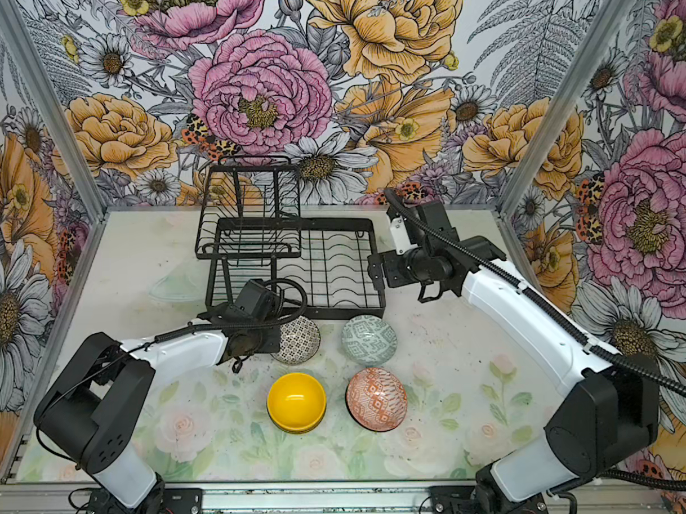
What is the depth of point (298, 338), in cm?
95.6
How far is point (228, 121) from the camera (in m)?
1.064
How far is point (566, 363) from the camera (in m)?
0.462
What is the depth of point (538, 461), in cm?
56.0
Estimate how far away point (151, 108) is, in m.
1.034
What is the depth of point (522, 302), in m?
0.518
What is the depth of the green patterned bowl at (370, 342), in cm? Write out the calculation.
True size ≈ 12.2 cm
Edges: (350, 361), (389, 322)
Apparent size = sqrt((389 - 350)^2 + (361 - 322)^2) = 55 px
Focal length ≈ 430 px
Depth = focal length * true size / apparent size = 430 * 12.2 / 55 = 95.4 cm
